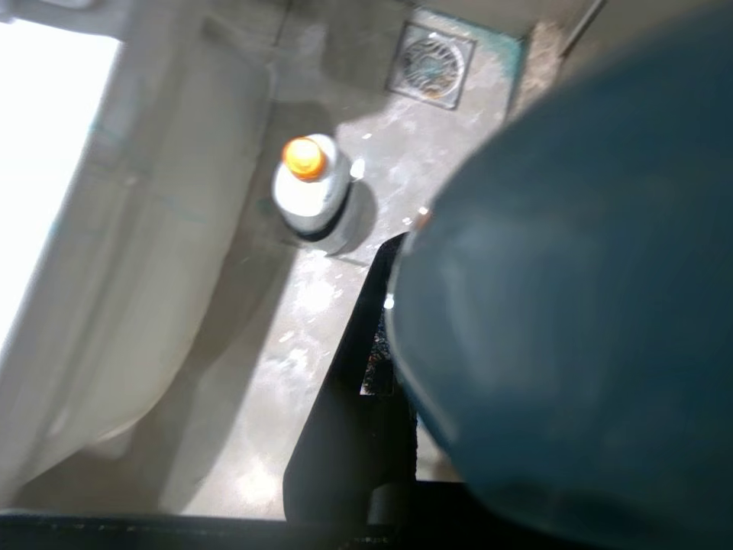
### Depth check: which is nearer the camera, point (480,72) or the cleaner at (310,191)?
The closer one is the cleaner at (310,191).

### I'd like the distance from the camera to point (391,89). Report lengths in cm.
65.7 centimeters.

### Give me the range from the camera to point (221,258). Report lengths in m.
Around 0.661 meters.

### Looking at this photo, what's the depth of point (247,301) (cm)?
About 65.8 centimeters.

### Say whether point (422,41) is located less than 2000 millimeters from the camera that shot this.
Yes.

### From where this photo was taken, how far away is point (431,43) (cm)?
Roughly 65.4 centimeters.

